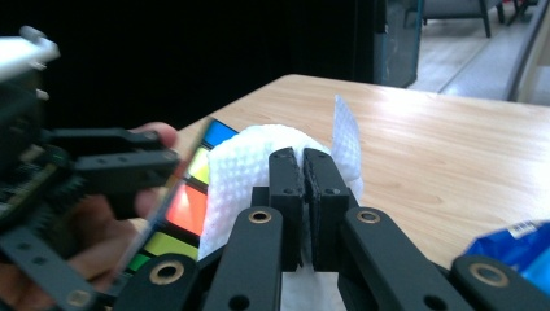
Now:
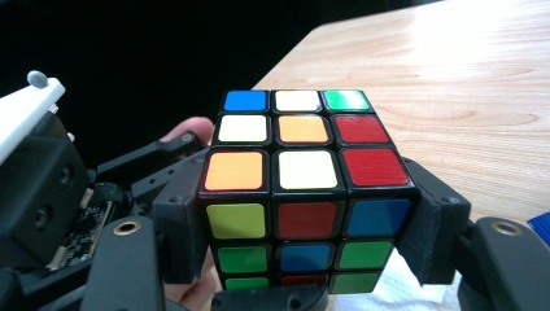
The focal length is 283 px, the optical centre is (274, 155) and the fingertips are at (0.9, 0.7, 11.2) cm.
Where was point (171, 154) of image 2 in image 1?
[130, 144]
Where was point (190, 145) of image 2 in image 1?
[149, 143]
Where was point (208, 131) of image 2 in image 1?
[171, 138]
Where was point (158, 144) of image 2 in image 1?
[122, 132]
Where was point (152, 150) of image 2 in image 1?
[114, 135]
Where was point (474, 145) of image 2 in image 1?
[393, 211]
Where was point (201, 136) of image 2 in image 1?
[163, 140]
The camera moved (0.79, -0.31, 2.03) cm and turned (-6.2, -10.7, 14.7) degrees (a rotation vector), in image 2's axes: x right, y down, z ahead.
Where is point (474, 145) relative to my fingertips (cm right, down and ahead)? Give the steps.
Same point in image 1: (393, 211)
Lens distortion: small
Without the rotation = (393, 211) rotated by (6.2, 10.7, -14.7) degrees = (467, 142)
Shift in x = 467 - 474 = -7 px, too small to triangulate
Depth: about 23.0 cm
Right of the camera = (x - centre x) * depth / focal length = (474 - 274) * 23.0 / 283 = 16.3 cm
Down from the camera = (y - centre y) * depth / focal length = (145 - 155) * 23.0 / 283 = -0.8 cm
From the fingertips = (right, down, depth) - fingertips = (16.3, -0.8, 23.0) - (0.9, 0.7, 11.2) = (15.4, -1.5, 11.8) cm
If I closed now, would that point be between the fingertips? no
